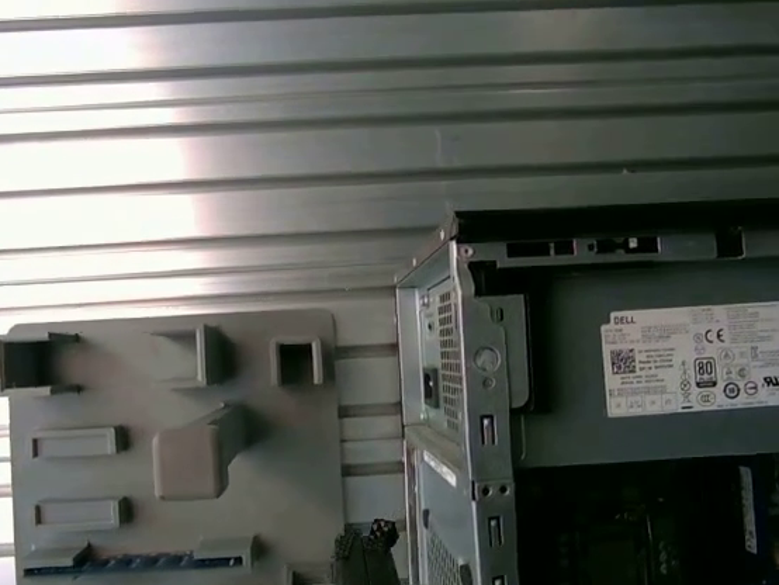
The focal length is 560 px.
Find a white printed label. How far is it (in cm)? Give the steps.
Location: (674, 360)
Edge pixels: (689, 308), (696, 409)
Size in the image = √((696 − 689)² + (409 − 308)²) = 101 px
Real size ≈ 4.1 cm
Distance from the camera = focal length × real size / size in the image = 560 × 4.1 / 101 = 22.7 cm
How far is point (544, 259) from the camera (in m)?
0.21
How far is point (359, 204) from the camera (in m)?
0.38
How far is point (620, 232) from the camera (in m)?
0.22
